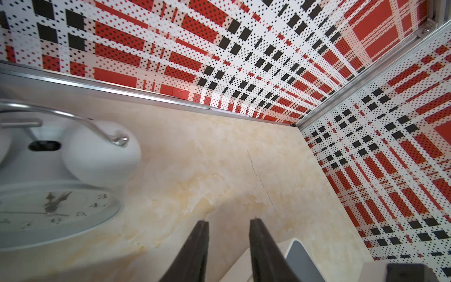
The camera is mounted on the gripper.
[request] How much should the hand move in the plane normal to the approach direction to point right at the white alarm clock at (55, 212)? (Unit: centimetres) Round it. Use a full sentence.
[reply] To line the gripper up with the white alarm clock at (55, 212) in its own frame, it should move 14 centimetres left and 2 centimetres down.
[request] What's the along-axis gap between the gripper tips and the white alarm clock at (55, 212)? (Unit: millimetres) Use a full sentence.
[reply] In the gripper's forward direction, the gap from the tips to the white alarm clock at (55, 212) measures 28 millimetres.
